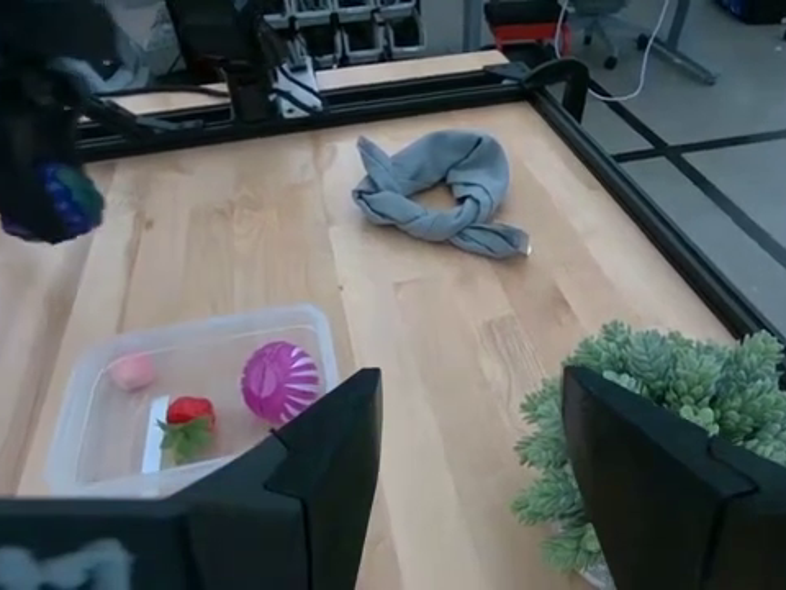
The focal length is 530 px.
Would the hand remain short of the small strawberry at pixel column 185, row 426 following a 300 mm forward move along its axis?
No.
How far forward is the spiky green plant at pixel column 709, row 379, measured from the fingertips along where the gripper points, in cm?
10.9
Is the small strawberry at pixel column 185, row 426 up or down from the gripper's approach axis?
down
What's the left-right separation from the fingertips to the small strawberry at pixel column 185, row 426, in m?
0.165 to the left
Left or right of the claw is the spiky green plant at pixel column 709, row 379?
right
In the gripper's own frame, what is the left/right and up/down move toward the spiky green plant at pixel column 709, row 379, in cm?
11.6 to the right, 5.9 down
